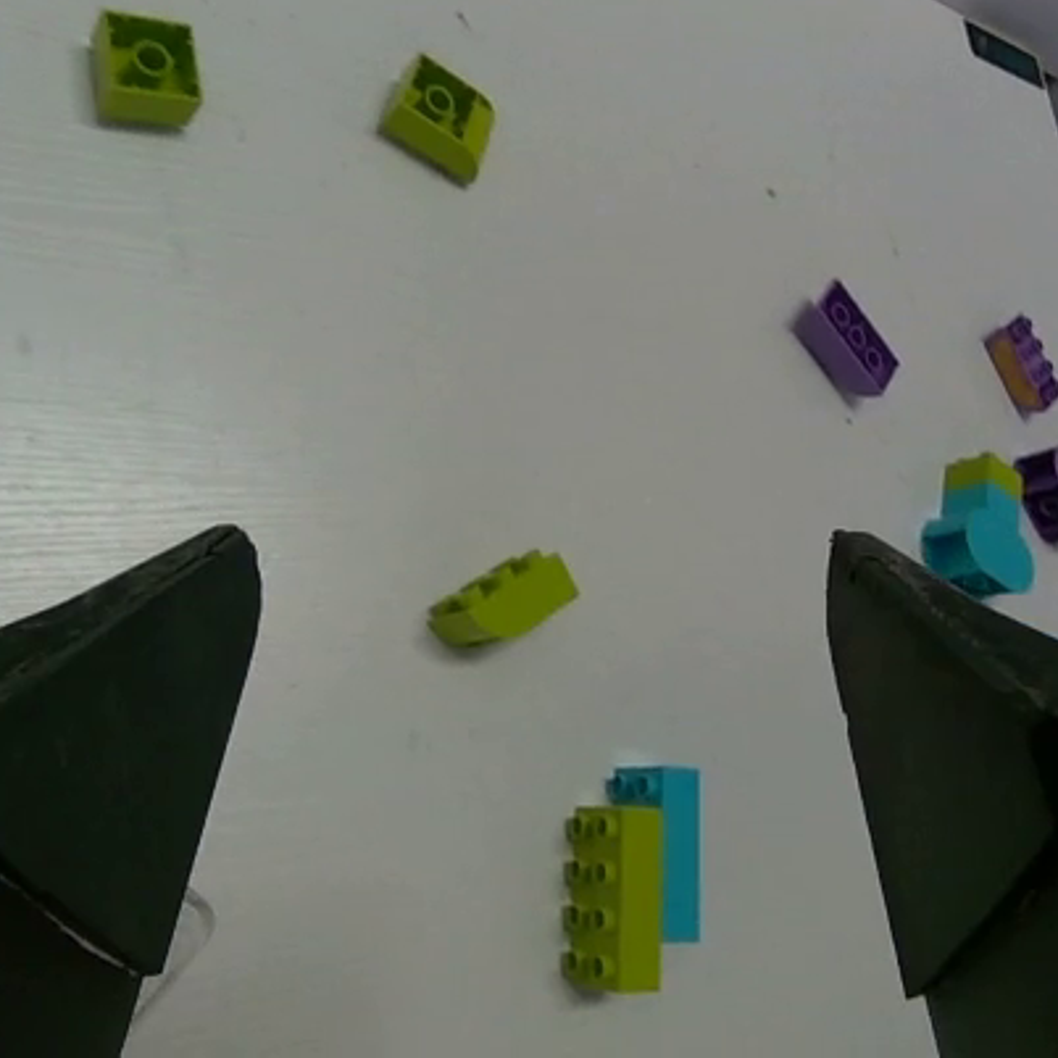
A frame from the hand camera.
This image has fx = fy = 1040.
Along the image's vertical axis, the cyan lego @ (667,788) is displaced from the lime green lego @ (440,117) in this direction: down.
In this photo, the way the cyan lego @ (667,788) must go, left or right, to reach the lime green lego @ (440,117) is left.
To reach the lime green brick @ (148,82), the cyan lego @ (667,788) would have to move horizontally in the image, toward the left.
In image terms, the vertical direction the lime green brick @ (148,82) must move to reach the cyan lego @ (667,788) is down.
